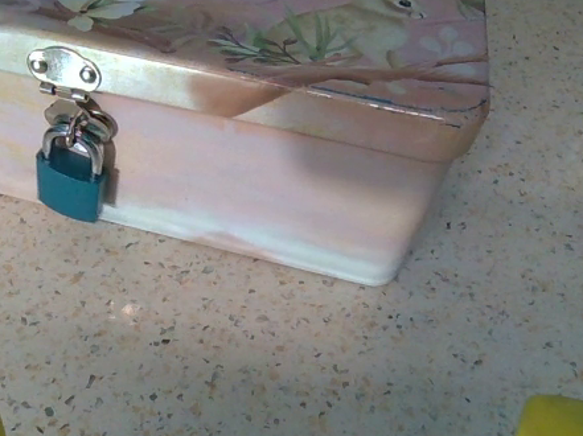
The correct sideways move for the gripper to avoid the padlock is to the right.
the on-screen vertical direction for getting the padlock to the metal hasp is up
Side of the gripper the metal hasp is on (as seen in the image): left
